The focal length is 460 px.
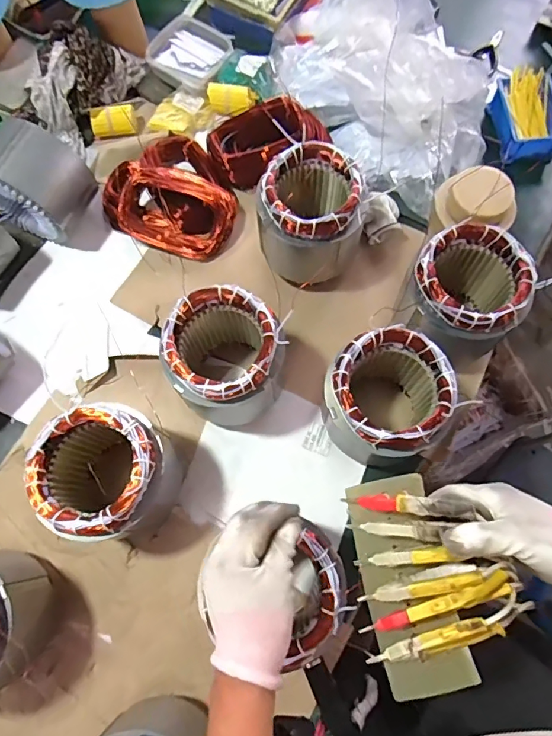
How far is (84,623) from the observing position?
614 mm

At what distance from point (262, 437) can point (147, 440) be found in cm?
20.0

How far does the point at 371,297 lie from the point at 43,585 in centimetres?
62.8

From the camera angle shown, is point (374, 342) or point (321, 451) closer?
point (374, 342)

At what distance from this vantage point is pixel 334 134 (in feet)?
2.826

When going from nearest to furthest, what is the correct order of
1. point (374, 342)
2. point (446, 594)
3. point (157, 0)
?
point (446, 594) < point (374, 342) < point (157, 0)

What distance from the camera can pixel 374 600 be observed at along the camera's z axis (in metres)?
0.410

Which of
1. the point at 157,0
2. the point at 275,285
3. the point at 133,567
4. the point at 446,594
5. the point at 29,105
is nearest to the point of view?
the point at 446,594

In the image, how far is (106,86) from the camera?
2.791ft

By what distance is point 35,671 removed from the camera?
58.3 cm

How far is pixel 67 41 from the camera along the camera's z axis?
32.14 inches

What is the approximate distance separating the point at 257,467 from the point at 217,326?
214 millimetres

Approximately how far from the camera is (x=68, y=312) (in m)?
0.747

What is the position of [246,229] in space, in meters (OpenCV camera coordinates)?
(-0.051, -0.243, 0.802)

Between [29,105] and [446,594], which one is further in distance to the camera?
[29,105]

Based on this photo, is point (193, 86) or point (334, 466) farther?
point (193, 86)

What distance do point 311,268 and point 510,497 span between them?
1.404 ft

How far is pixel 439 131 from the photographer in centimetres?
77.5

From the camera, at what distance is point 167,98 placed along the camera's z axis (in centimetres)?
87.5

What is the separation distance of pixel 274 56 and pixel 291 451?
750mm

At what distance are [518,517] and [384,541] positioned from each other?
117mm

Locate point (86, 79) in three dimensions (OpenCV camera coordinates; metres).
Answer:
(-0.339, -0.515, 0.820)

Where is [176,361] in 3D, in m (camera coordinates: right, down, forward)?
(-0.117, -0.007, 0.544)
